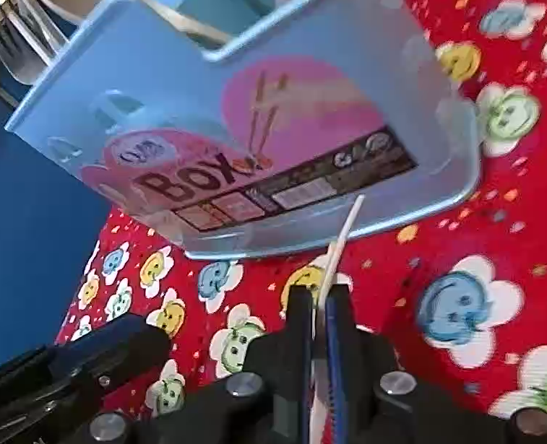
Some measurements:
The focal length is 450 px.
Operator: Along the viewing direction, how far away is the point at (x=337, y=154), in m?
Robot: about 0.16 meters
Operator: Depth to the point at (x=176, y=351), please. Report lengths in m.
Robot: about 0.24 meters
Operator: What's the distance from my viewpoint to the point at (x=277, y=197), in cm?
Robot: about 19 centimeters
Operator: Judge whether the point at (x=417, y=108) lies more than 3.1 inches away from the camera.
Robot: yes
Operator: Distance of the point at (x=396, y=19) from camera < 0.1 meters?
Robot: no
